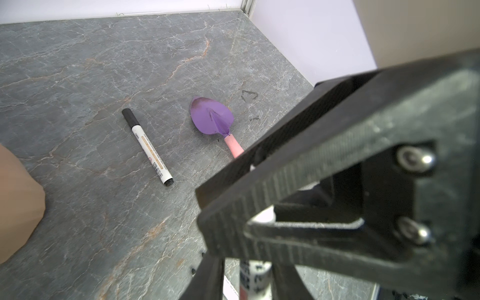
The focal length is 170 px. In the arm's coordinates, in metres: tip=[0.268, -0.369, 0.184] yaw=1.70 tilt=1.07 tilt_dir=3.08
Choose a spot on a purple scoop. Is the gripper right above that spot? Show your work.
Purple scoop: pixel (212, 117)
Spot straight below the gripper: (241, 245)
Error right in the image ≈ -0.009 m
Error up in the image ≈ 0.199 m
Image right, in the arm's axes = (cos(yaw), sin(yaw)) = (cos(1.70), sin(1.70)) = (-0.129, 0.992)
Image up, in the arm's axes = (-sin(yaw), cos(yaw)) = (-0.992, -0.129)
Move = error right × image right + error up × image up = -0.009 × (-0.129, 0.992) + 0.199 × (-0.992, -0.129) = (-0.196, -0.035) m
Target = tip + move = (0.268, -0.369) + (-0.196, -0.035) = (0.072, -0.404) m
Length of the move = √((-0.196)² + (-0.035)²) = 0.199 m
Lined up (within 0.02 m)? 0.199 ≥ 0.02, so no
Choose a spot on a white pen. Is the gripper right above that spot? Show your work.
White pen: pixel (159, 166)
Spot straight below the gripper: (241, 245)
Error right in the image ≈ -0.076 m
Error up in the image ≈ 0.105 m
Image right, in the arm's axes = (cos(yaw), sin(yaw)) = (cos(1.70), sin(1.70)) = (-0.129, 0.992)
Image up, in the arm's axes = (-sin(yaw), cos(yaw)) = (-0.992, -0.129)
Move = error right × image right + error up × image up = -0.076 × (-0.129, 0.992) + 0.105 × (-0.992, -0.129) = (-0.094, -0.089) m
Target = tip + move = (0.268, -0.369) + (-0.094, -0.089) = (0.174, -0.458) m
Length of the move = √((-0.094)² + (-0.089)²) = 0.129 m
Lined up (within 0.02 m)? 0.129 ≥ 0.02, so no
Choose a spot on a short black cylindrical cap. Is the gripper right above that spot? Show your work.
Short black cylindrical cap: pixel (129, 116)
Spot straight below the gripper: (241, 245)
Error right in the image ≈ -0.137 m
Error up in the image ≈ 0.176 m
Image right, in the arm's axes = (cos(yaw), sin(yaw)) = (cos(1.70), sin(1.70)) = (-0.129, 0.992)
Image up, in the arm's axes = (-sin(yaw), cos(yaw)) = (-0.992, -0.129)
Move = error right × image right + error up × image up = -0.137 × (-0.129, 0.992) + 0.176 × (-0.992, -0.129) = (-0.157, -0.159) m
Target = tip + move = (0.268, -0.369) + (-0.157, -0.159) = (0.111, -0.528) m
Length of the move = √((-0.157)² + (-0.159)²) = 0.223 m
Lined up (within 0.02 m)? 0.223 ≥ 0.02, so no
